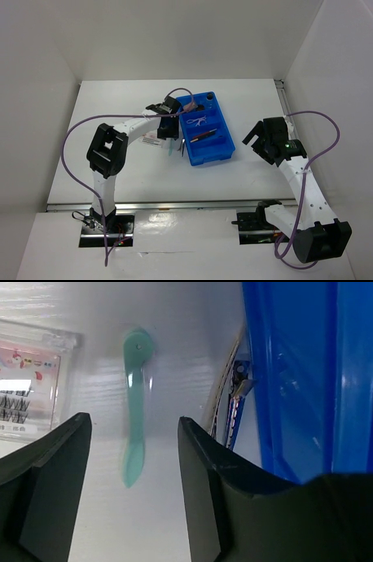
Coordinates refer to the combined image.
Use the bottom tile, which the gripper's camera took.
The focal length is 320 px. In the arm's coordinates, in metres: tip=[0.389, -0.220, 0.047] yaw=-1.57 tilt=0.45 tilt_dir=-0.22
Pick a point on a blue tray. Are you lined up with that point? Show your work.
Blue tray: pixel (308, 310)
Spot straight below the gripper: (128, 392)
Error right in the image ≈ 0.055 m
Error up in the image ≈ 0.057 m
Image right, in the arm's axes = (cos(yaw), sin(yaw)) = (cos(-1.57), sin(-1.57)) = (0.001, -1.000)
Image up, in the arm's axes = (-sin(yaw), cos(yaw)) = (1.000, 0.001)
Move = error right * image right + error up * image up = 0.055 * (0.001, -1.000) + 0.057 * (1.000, 0.001) = (0.057, -0.055) m
New position = tip + move = (0.389, -0.220) + (0.057, -0.055) = (0.446, -0.275) m
Length of the move = sqrt(0.057^2 + (-0.055)^2) = 0.079 m
Lined up (within 0.02 m)? 0.079 >= 0.02, so no
